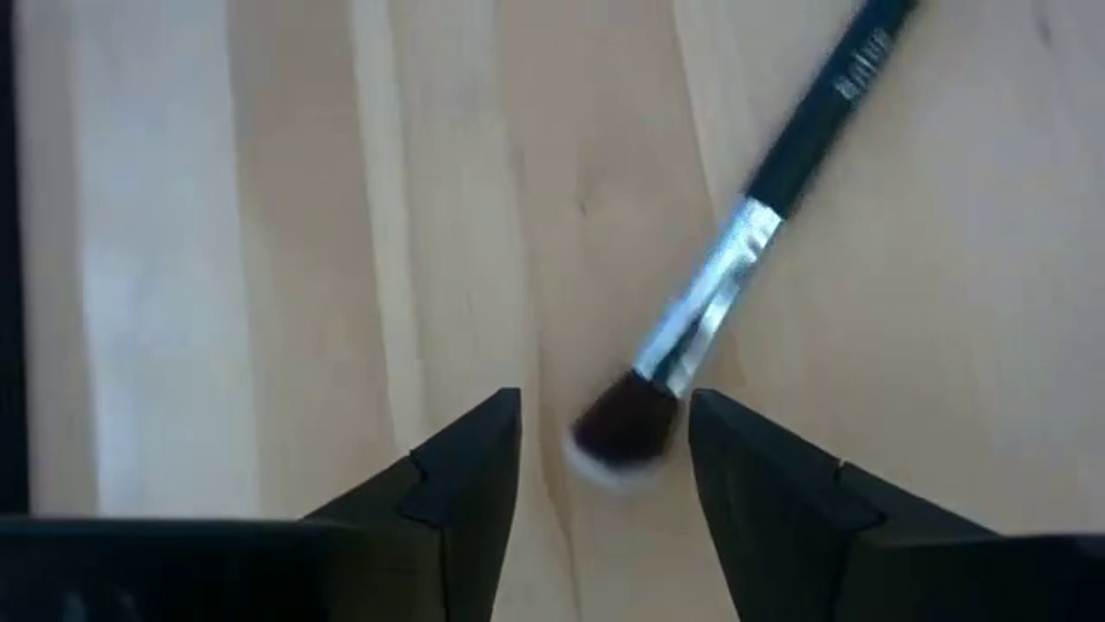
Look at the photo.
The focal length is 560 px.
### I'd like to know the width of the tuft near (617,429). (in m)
I'd estimate 0.021 m.

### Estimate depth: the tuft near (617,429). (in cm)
Maybe 13.5 cm.

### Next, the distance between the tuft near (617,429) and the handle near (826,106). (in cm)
About 8.9 cm apart.

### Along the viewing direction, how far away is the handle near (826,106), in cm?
About 12.6 cm.

